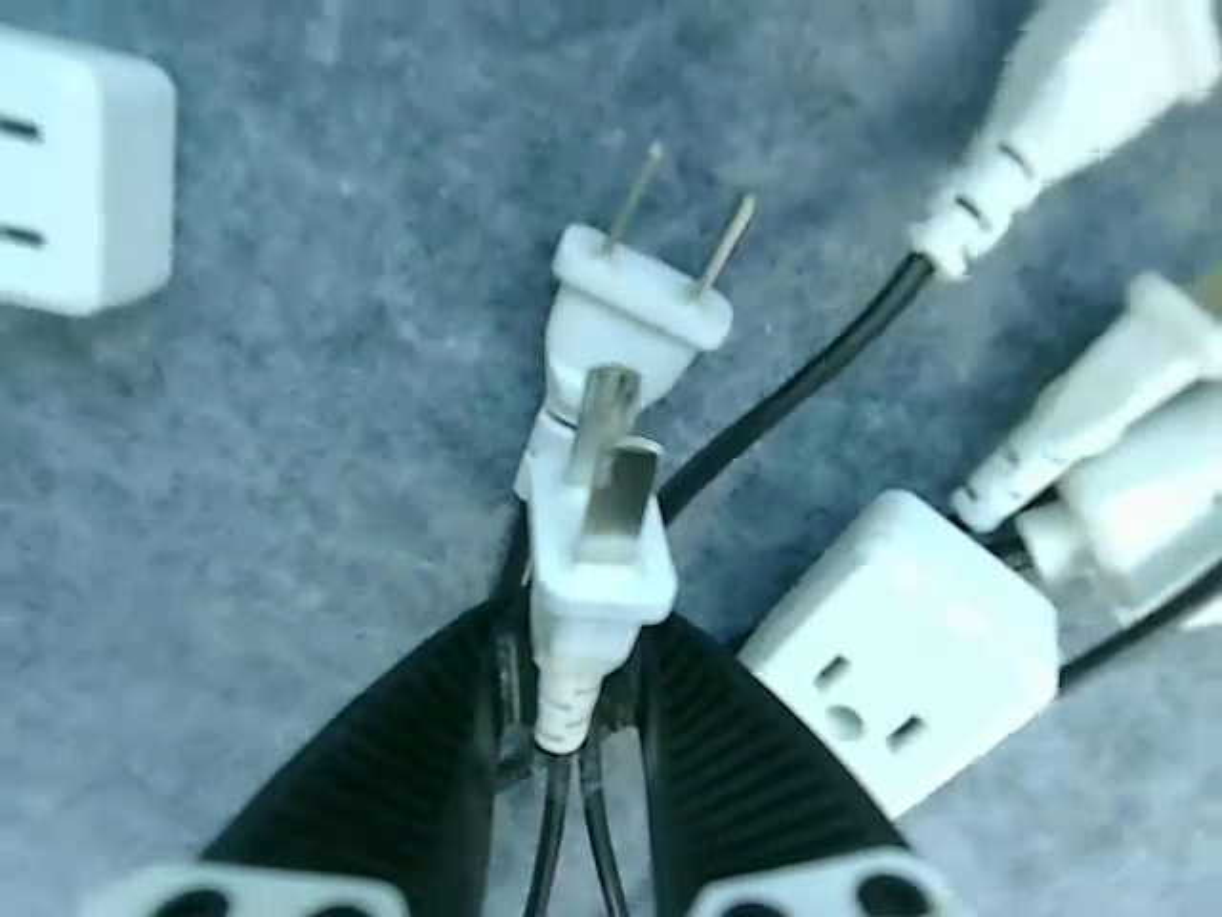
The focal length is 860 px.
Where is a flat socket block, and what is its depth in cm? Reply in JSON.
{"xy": [77, 172], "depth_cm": 9.6}
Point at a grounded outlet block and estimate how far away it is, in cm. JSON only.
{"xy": [898, 652], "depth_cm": 11.3}
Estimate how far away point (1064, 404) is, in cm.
11.4
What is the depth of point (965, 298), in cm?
12.0
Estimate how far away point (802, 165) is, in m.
0.113
